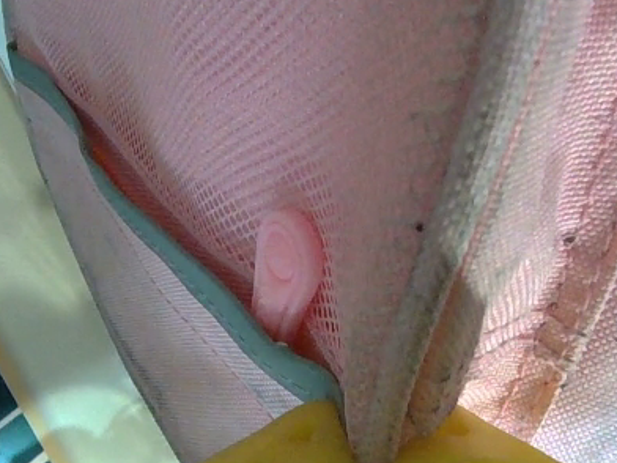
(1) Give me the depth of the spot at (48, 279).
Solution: In camera coordinates, the spot at (48, 279) has a depth of 25.6 inches.
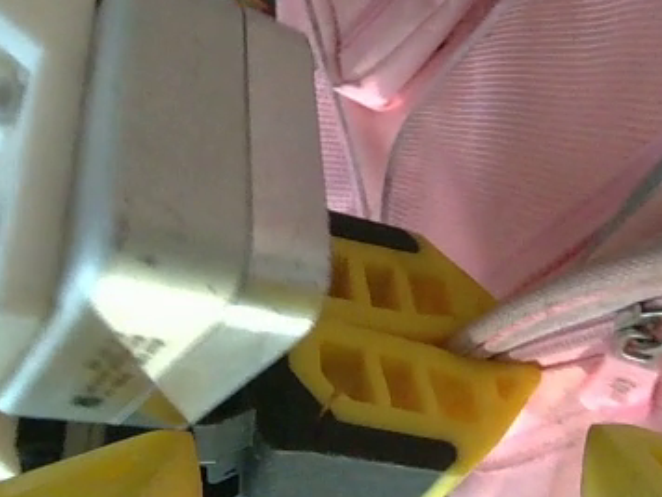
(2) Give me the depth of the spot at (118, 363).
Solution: In camera coordinates, the spot at (118, 363) has a depth of 3.3 inches.
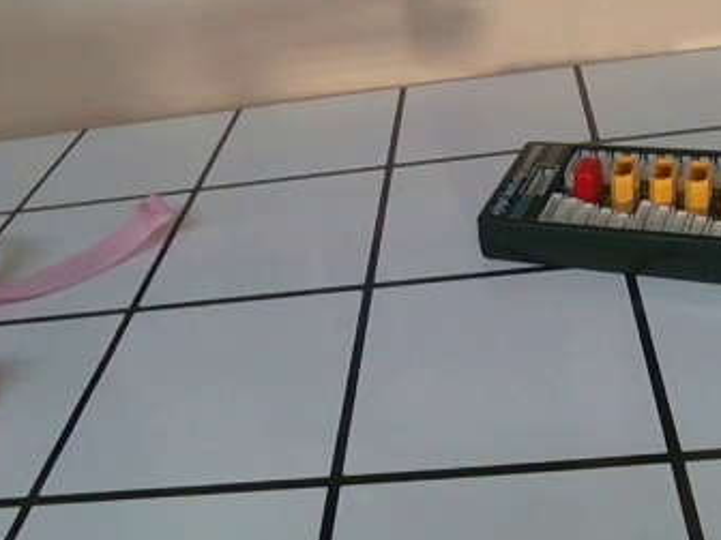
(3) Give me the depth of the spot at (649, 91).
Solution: In camera coordinates, the spot at (649, 91) has a depth of 17.1 inches.
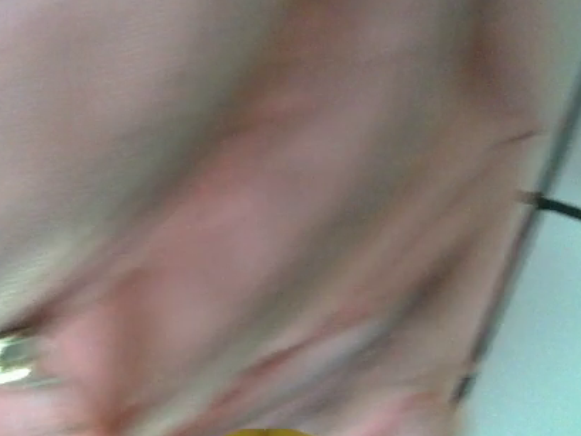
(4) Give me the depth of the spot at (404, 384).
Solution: In camera coordinates, the spot at (404, 384) has a depth of 7.4 inches.
